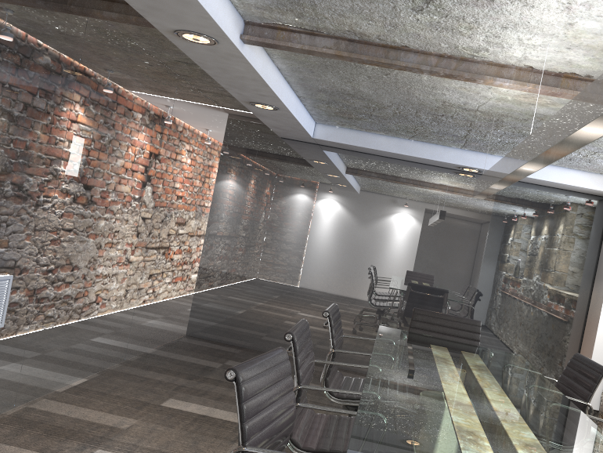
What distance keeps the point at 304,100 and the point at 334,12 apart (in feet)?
7.28

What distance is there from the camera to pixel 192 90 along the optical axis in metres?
5.52

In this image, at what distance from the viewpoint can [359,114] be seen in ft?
17.2

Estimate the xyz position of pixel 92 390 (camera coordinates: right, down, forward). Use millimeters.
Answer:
(-1281, 1009, 4306)

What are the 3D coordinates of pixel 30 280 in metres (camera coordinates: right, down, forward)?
(-1.40, 0.28, 3.65)

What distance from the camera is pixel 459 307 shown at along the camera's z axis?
6.30 m

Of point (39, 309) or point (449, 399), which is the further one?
point (39, 309)

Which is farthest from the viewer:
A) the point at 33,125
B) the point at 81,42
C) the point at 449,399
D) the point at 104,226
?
the point at 104,226

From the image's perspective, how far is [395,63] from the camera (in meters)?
3.22

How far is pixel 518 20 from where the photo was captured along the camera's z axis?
8.44ft

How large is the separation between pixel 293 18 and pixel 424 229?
356 centimetres

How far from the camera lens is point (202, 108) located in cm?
585

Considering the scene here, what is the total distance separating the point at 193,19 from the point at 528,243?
166 inches

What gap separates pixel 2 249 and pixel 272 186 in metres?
3.46

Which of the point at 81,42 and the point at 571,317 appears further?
the point at 571,317

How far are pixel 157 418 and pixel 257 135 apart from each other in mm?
3288

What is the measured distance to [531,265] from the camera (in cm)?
619

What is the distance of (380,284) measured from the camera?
6.40 meters

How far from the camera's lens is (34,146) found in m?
3.45

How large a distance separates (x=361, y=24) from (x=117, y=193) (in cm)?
217

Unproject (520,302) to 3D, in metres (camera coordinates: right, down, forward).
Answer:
(1.98, 0.68, 6.20)

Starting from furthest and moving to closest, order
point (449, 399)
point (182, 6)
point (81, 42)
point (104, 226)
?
point (104, 226)
point (81, 42)
point (182, 6)
point (449, 399)
